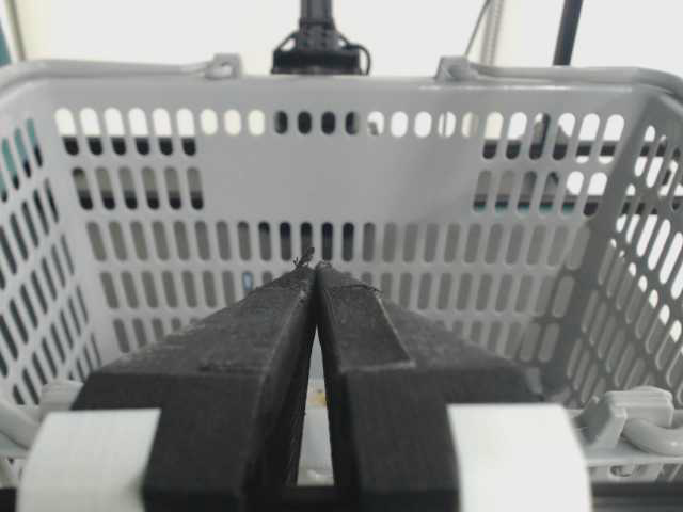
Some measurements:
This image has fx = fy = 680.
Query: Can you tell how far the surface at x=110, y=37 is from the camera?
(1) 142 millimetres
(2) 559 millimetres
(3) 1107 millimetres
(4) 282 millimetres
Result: (3)
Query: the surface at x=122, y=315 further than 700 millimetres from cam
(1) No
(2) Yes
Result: (1)
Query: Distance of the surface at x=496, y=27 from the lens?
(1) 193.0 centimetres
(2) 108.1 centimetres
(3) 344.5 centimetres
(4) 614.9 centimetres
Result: (2)
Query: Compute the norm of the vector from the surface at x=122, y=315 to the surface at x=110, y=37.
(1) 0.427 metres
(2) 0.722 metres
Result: (2)
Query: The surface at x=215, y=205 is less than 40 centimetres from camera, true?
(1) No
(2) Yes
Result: (1)
